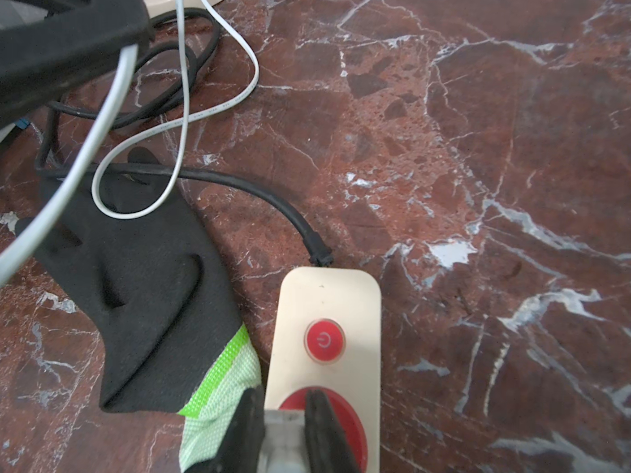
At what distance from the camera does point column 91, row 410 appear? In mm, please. 162 mm.
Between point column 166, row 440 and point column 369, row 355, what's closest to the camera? Point column 369, row 355.
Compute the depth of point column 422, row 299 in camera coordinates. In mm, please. 161 mm.
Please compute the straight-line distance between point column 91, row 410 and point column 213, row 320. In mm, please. 91 mm.
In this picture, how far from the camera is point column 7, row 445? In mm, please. 160 mm.
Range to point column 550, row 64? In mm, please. 206 mm.
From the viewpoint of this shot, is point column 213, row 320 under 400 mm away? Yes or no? Yes.
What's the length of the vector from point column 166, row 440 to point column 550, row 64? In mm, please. 305 mm.
